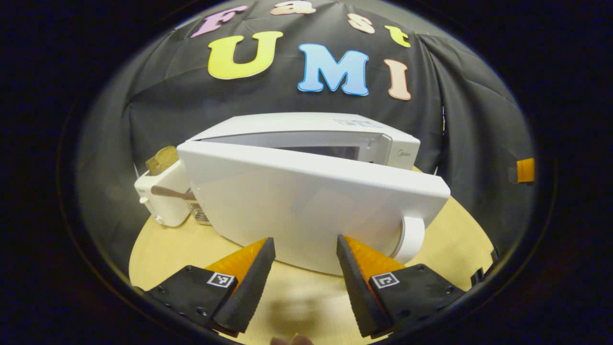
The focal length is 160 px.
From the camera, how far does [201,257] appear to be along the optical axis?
0.239m

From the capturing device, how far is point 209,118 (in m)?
0.532

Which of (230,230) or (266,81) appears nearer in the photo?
(230,230)

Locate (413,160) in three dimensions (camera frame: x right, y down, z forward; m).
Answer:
(0.220, -0.036, 0.260)

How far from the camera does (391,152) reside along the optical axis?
24.1 centimetres

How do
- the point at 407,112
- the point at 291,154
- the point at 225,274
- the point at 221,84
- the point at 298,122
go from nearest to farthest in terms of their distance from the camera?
the point at 225,274, the point at 291,154, the point at 298,122, the point at 221,84, the point at 407,112

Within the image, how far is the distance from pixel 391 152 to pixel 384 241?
0.580 ft

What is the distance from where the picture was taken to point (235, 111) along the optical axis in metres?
0.564

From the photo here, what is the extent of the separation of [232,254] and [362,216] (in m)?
0.121

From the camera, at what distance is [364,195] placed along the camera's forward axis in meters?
0.117

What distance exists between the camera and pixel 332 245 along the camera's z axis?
16.9 centimetres

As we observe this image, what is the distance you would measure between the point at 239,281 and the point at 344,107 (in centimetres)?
80.1

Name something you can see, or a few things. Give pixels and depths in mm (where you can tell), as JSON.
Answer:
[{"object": "toaster", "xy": [160, 199]}, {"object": "white microwave door", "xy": [306, 201], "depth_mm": 139}]

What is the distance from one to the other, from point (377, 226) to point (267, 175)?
12.0cm

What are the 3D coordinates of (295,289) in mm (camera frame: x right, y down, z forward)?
(-22, 249, 216)

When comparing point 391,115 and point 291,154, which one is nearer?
point 291,154

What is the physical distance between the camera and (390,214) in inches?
4.69

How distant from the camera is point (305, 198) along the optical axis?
0.137 meters
